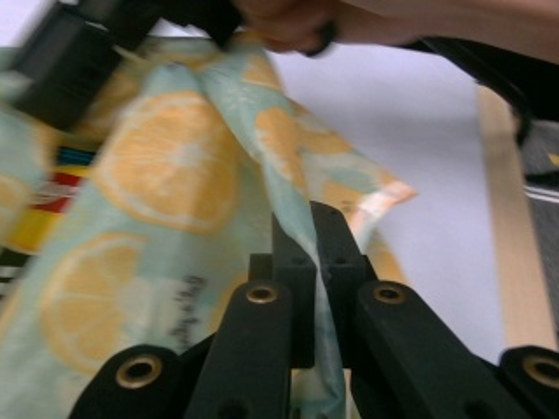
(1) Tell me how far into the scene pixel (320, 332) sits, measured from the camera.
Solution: 81 mm
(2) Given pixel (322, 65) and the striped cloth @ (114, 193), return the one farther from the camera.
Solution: I don't see any striped cloth in this image.
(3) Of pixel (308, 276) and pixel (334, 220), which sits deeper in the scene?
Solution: pixel (334, 220)
